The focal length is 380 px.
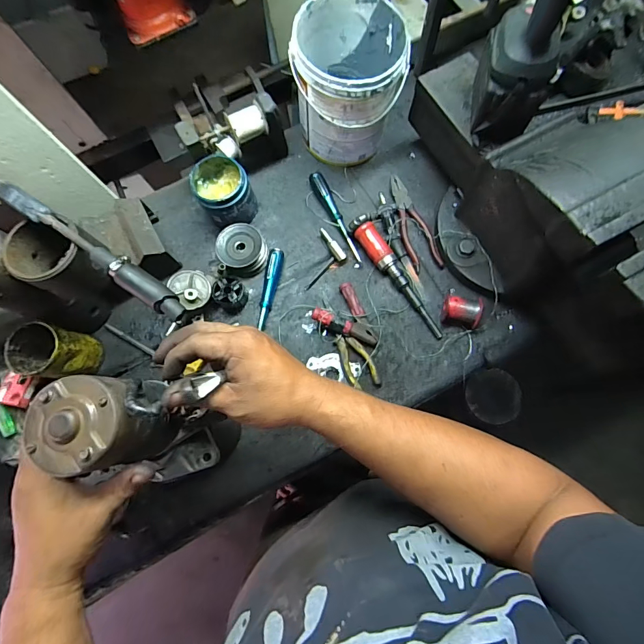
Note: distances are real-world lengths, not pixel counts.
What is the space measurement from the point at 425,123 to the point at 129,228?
0.519 m

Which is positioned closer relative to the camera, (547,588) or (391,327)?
(547,588)

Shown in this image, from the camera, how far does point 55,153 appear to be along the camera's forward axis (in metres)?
0.698

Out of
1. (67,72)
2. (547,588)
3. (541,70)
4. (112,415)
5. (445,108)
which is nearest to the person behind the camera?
(547,588)

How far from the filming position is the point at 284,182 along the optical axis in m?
0.709

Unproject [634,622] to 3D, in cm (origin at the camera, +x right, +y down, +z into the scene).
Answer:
(17.2, 16.5, 20.9)

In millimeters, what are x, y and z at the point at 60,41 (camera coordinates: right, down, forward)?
(-1251, -1354, 1784)

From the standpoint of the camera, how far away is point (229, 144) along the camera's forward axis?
634 mm

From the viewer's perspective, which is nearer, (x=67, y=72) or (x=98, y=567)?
(x=98, y=567)

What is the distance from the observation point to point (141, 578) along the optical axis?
1358mm

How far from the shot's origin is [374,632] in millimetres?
268

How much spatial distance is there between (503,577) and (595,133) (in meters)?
0.476

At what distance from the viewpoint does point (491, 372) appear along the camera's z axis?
1.354m

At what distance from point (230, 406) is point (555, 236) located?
0.386m

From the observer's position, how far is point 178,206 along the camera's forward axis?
713 mm

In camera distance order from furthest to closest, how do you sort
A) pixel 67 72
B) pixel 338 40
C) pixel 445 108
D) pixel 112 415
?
pixel 67 72 → pixel 338 40 → pixel 445 108 → pixel 112 415

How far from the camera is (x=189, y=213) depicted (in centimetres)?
70.9

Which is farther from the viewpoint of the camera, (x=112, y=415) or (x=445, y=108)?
(x=445, y=108)

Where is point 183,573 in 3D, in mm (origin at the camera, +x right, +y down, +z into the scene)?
(-479, 871, 1373)

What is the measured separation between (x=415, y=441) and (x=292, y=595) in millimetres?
157

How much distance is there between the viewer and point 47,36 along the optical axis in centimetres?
176.0

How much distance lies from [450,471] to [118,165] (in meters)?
1.222

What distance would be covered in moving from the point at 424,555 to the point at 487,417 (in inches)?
45.39
